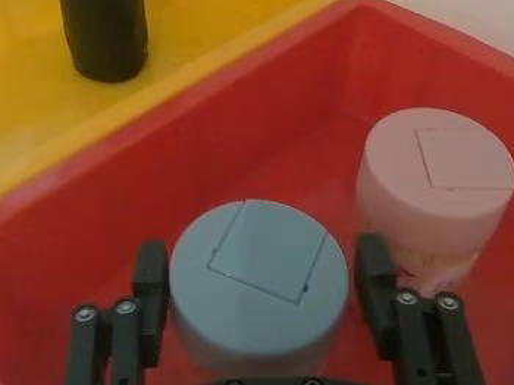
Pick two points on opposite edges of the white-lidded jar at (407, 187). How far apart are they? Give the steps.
Real size: about 4.9 cm
Edges: (360, 163), (495, 231)
Apparent size = sqrt((495 - 360)^2 + (231 - 163)^2) = 151 px
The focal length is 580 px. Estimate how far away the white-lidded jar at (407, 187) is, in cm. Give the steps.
Depth = focal length * real size / apparent size = 580 * 4.9 / 151 = 18.8 cm
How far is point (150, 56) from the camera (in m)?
0.372
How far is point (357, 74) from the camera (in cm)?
31.0
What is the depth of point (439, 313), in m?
0.144
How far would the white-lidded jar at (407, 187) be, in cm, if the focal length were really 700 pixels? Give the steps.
Depth = focal length * real size / apparent size = 700 * 4.9 / 151 = 22.7 cm
